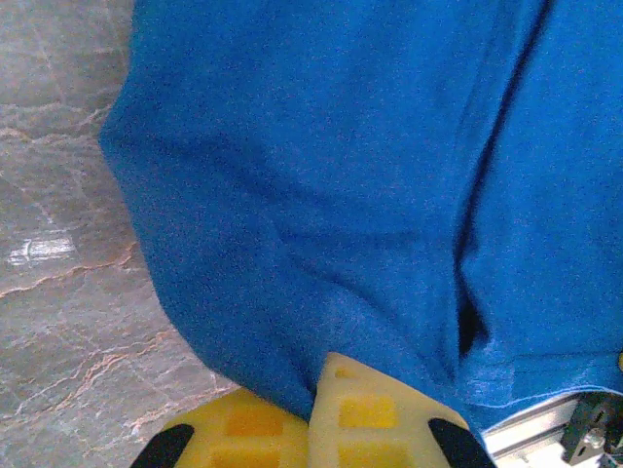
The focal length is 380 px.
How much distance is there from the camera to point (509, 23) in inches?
4.57

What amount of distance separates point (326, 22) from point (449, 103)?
0.156 ft

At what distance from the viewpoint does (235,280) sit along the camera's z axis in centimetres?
10.0

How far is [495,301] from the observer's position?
154 mm

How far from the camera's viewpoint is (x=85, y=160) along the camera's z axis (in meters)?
0.09

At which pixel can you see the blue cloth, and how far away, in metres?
(321, 224), 0.115 metres

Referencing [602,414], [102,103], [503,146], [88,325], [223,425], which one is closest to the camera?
[223,425]

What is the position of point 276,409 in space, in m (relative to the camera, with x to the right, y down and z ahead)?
(-0.005, 0.032, 0.070)

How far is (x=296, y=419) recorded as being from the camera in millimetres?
65

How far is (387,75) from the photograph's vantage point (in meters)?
0.11

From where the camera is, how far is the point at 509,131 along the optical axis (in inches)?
5.18

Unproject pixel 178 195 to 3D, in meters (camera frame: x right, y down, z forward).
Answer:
(-0.032, -0.010, 0.095)

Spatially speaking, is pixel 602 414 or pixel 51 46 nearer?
pixel 51 46

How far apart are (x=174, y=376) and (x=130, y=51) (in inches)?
3.85

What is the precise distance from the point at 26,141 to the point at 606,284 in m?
0.23

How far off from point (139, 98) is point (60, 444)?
0.11 meters

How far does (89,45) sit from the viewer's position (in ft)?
0.27

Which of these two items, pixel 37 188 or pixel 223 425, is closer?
pixel 223 425
